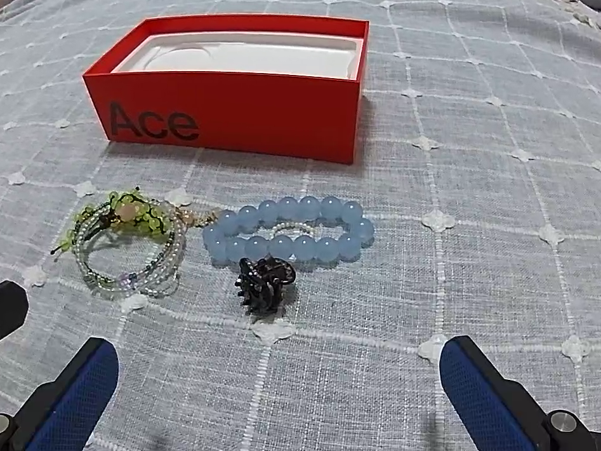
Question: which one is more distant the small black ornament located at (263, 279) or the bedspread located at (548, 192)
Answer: the bedspread

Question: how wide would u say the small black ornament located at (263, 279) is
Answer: 0.021 m

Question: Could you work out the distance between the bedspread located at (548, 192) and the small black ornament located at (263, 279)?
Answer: 0.185 m

